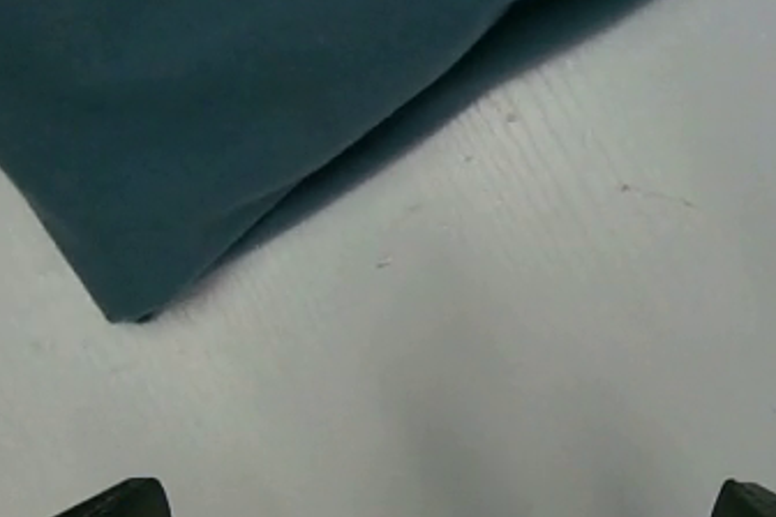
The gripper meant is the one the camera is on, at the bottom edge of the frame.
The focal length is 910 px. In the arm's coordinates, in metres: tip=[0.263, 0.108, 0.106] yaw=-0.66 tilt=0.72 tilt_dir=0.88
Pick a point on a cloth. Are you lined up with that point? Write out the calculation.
Cloth: at (162, 17)
Spot straight below the gripper: (431, 394)
Offset right in the image ≈ -0.067 m
Offset up in the image ≈ 0.099 m
Image right, in the arm's axes = (cos(yaw), sin(yaw)) = (cos(-0.66), sin(-0.66)) = (0.790, -0.613)
Image up, in the arm's axes = (-sin(yaw), cos(yaw)) = (0.613, 0.790)
Move = offset right · image right + offset up · image up = -0.067 · (0.790, -0.613) + 0.099 · (0.613, 0.790) = (0.008, 0.119) m
New position = tip + move = (0.263, 0.108) + (0.008, 0.119) = (0.271, 0.227) m
Distance to move = √(0.008² + 0.119²) = 0.119 m
Lined up (within 0.02 m)? 0.119 ≥ 0.02, so no
